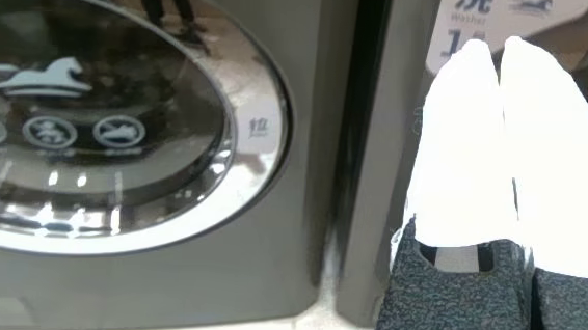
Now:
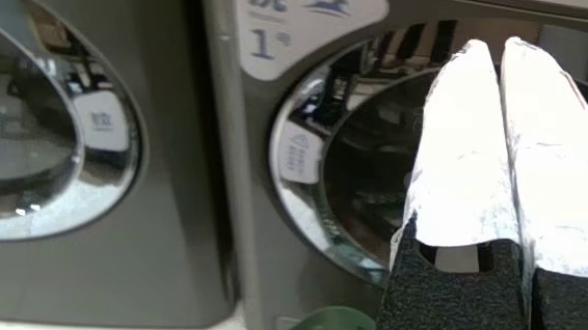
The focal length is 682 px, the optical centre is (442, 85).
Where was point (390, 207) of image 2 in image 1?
hidden
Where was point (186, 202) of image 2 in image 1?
[313, 198]
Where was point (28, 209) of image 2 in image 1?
[156, 219]
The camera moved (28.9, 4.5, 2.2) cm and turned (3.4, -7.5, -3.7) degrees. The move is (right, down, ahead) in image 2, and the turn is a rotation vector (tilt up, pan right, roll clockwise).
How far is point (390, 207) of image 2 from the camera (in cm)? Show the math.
Same point in image 1: hidden, so can't triangulate
Estimated depth ≈ 86.4 cm
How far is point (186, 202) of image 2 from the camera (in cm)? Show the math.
Same point in image 1: (313, 198)
Lens distortion: small
Without the rotation = (313, 198) rotated by (-3.4, 7.5, 3.7) degrees = (395, 232)
Parallax in x = 395 - 186 = 209 px
Pixels from centre = 395 - 442 = -47 px
Depth = (focal length * move right - pixels from centre * move ahead) / parallax = (682 * 28.9 - (-47) * 2.2) / 209 = (19709.8 - (-103.4)) / 209 = 19813.2 / 209 = 94.8 cm
